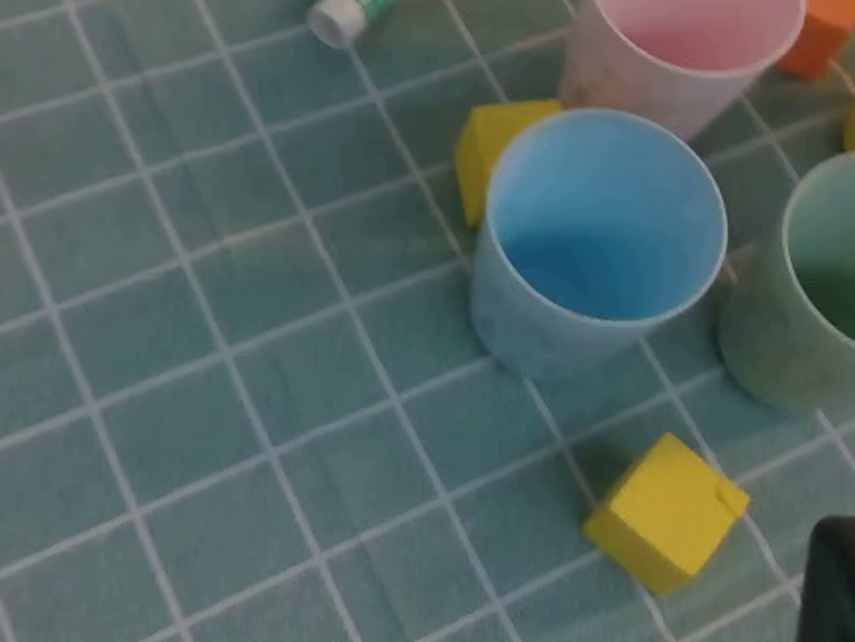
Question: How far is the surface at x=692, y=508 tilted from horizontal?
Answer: about 1 deg

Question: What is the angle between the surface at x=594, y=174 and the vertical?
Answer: about 6 deg

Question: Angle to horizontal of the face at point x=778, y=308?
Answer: about 83 deg

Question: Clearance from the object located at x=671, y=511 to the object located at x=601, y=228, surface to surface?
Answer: about 1.2 inches

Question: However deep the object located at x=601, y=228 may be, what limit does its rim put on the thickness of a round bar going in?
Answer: about 2.6 inches

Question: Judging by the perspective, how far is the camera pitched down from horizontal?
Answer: about 65 deg

